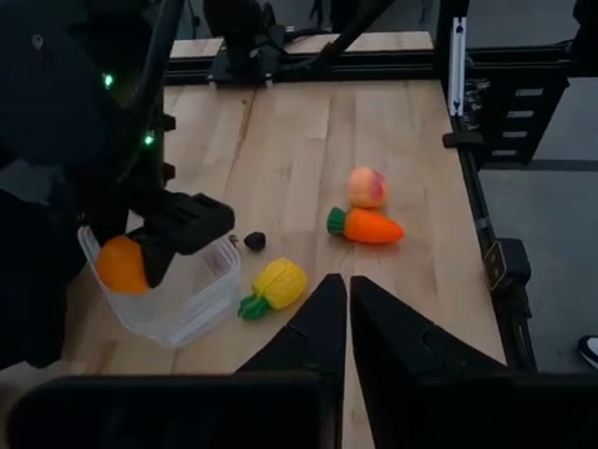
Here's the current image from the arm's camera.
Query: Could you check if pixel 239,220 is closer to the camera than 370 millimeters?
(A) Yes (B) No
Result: B
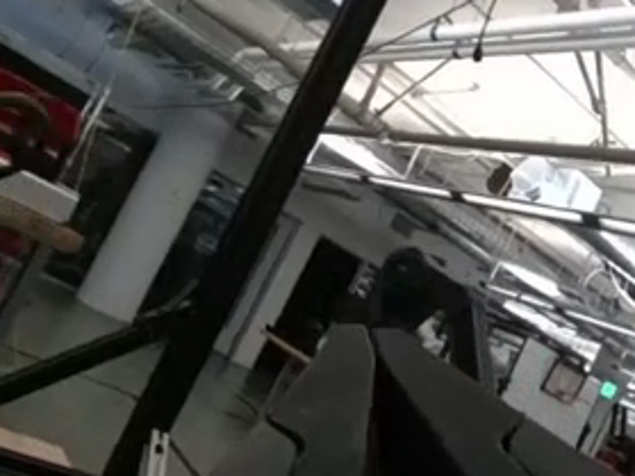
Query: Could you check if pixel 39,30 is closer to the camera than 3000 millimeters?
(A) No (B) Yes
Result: A
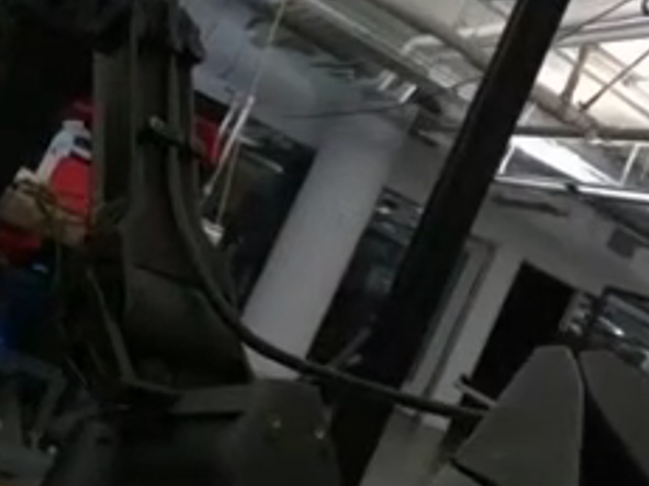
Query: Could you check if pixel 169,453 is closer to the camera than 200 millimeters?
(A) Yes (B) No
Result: B
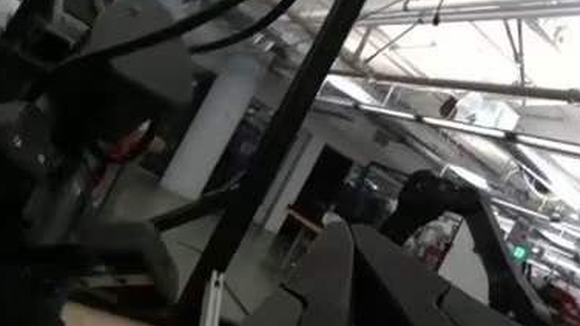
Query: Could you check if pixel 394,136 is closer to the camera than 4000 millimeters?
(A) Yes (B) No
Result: B
